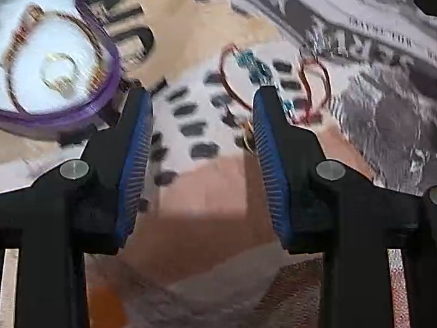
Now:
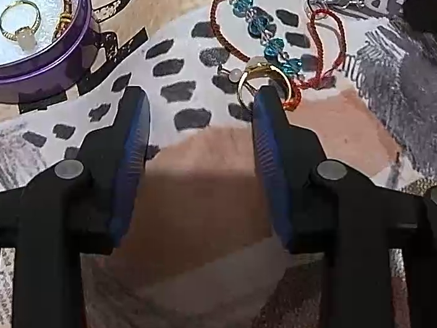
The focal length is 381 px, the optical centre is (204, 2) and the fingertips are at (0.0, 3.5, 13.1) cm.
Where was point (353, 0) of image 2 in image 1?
[339, 49]
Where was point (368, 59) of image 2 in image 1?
[350, 100]
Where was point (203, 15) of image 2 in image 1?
[213, 66]
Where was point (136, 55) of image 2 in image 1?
[157, 99]
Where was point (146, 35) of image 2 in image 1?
[166, 82]
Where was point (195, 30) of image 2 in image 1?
[206, 78]
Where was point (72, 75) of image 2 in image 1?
[103, 116]
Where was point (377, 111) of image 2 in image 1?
[356, 144]
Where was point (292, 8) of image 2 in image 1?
[287, 58]
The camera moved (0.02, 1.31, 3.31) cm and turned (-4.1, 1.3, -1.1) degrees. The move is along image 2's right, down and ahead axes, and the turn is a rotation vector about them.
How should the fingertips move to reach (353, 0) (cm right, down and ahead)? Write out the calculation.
Same point in image 1: (339, 49)
Lens distortion: small
Corrected for the turn = (339, 49) rotated by (4.1, -1.3, 1.1) degrees = (328, 24)
Shift in x = 328 - 353 = -25 px
Pixels from centre = 328 - 204 = 124 px
Depth = (focal length · move right - pixels from centre · move ahead) / shift = (381 · 0.02 - 124 · 3.31) / (-25) = (7.62 - 410.44) / (-25) = -402.82 / (-25) = 16.1 cm
Right of the camera ≈ 6.7 cm
Down from the camera ≈ -0.1 cm
Offset = (right, down, depth) - fingertips = (6.7, -0.1, 16.1) - (0.0, 3.5, 13.1) = (6.7, -3.6, 3.0) cm
Between the fingers? no
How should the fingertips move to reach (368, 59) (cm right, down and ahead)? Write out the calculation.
Same point in image 1: (350, 100)
Lens distortion: significant, but it mostly cancels in the depth
Corrected for the turn = (350, 100) rotated by (4.1, -1.3, 1.1) degrees = (336, 73)
Shift in x = 336 - 368 = -32 px
Pixels from centre = 336 - 204 = 132 px
Depth = (focal length · move right - pixels from centre · move ahead) / shift = (381 · 0.02 - 132 · 3.31) / (-32) = (7.62 - 436.92) / (-32) = -429.3 / (-32) = 13.4 cm
Right of the camera ≈ 6.3 cm
Down from the camera ≈ 2.2 cm
Offset = (right, down, depth) - fingertips = (6.3, 2.2, 13.4) - (0.0, 3.5, 13.1) = (6.3, -1.3, 0.3) cm
Between the fingers? no
